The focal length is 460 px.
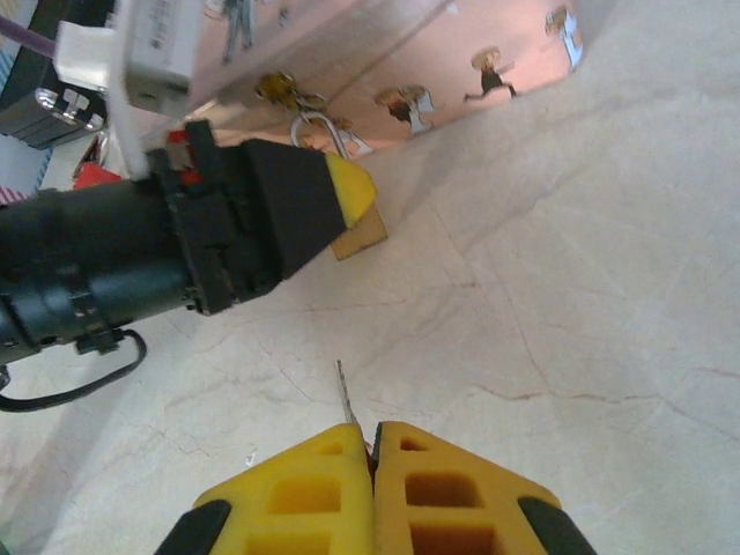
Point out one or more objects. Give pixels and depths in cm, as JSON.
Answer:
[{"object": "thin silver key", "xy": [343, 397], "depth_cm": 23.2}, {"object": "tiny brass padlock", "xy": [360, 237], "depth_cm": 23.6}]

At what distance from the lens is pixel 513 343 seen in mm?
190

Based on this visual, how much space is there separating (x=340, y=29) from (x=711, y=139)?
0.147 metres

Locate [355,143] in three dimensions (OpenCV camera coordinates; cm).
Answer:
(-0.5, -7.6, 25.5)

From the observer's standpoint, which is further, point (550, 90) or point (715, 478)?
point (550, 90)

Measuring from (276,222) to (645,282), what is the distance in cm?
14.4

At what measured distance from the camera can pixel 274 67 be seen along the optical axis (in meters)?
0.198

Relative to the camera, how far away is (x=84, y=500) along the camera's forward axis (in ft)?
1.119

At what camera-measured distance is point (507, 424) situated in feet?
0.601

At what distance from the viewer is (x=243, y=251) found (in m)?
0.185

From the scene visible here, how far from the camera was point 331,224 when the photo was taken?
0.648 feet

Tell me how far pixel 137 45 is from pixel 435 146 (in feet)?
0.472

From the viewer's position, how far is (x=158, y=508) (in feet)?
0.954

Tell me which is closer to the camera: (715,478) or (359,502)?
(359,502)

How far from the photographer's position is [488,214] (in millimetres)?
213

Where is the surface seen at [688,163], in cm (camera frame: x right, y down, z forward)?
(12.3, -4.4, 17.1)

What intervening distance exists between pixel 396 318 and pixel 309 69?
4.79 inches

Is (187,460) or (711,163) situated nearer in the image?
(711,163)
